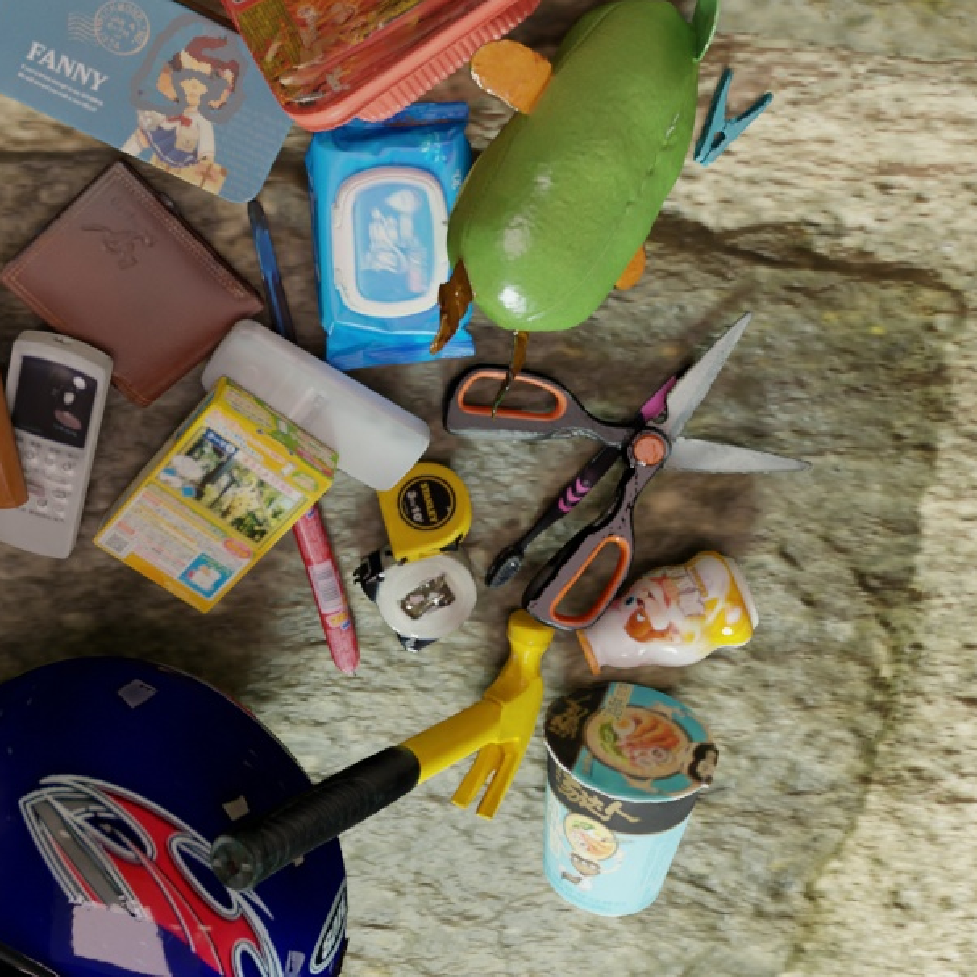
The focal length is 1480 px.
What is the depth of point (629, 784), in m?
0.900
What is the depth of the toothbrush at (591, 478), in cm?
91.8
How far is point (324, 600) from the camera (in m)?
0.925
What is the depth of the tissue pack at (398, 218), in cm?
84.3
